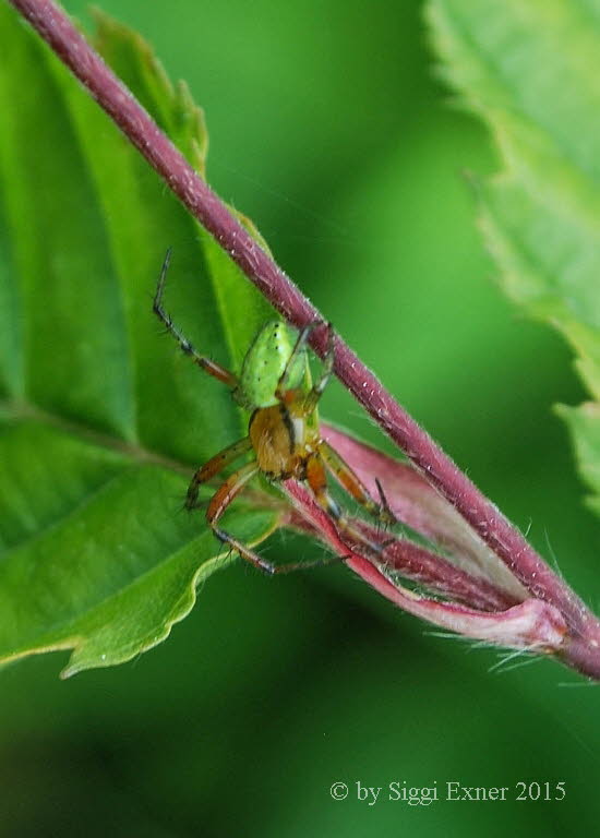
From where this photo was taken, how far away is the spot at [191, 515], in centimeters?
5.0 centimeters
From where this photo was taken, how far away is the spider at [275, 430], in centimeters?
5.4 centimeters
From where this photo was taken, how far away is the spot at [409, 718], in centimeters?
7.1 centimeters
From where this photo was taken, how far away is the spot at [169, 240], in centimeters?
5.0 centimeters
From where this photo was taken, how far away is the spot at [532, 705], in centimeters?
7.1 centimeters
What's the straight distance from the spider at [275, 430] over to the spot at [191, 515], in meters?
0.005 meters
